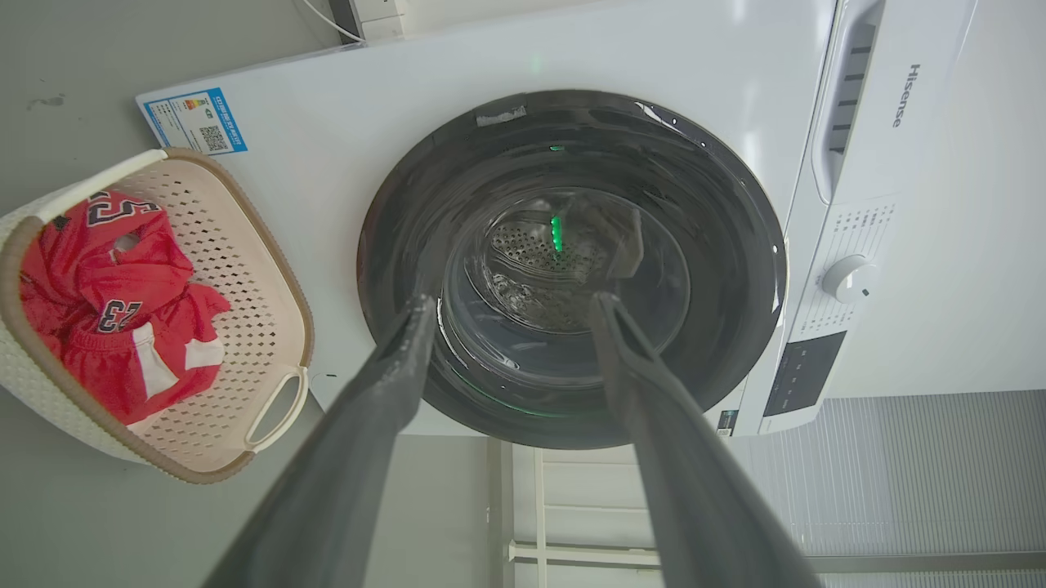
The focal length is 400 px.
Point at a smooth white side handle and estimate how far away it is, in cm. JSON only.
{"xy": [256, 446], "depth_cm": 43.9}
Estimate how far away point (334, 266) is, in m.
0.546
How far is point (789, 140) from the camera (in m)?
0.394
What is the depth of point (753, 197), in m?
0.400
